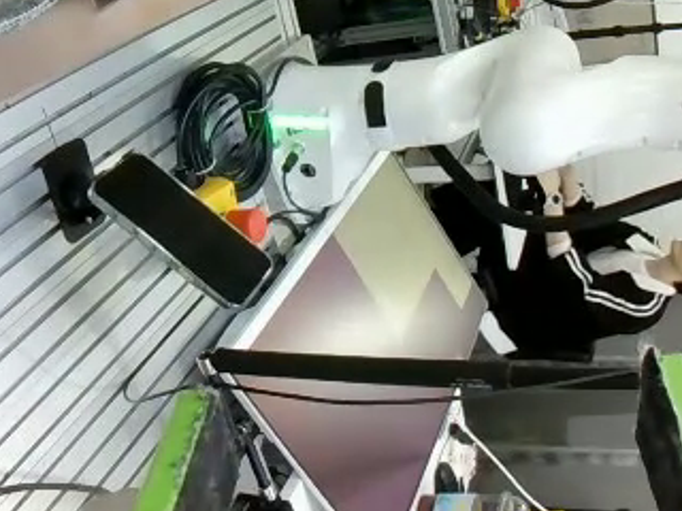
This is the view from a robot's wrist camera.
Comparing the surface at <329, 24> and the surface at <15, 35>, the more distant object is the surface at <329, 24>.
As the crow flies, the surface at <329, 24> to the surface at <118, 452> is 1.992 m.
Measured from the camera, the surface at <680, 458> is 0.103 m away.
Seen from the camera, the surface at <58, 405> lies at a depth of 0.656 m.
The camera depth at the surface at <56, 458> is 0.647 m.
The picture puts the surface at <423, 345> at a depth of 1.166 m.
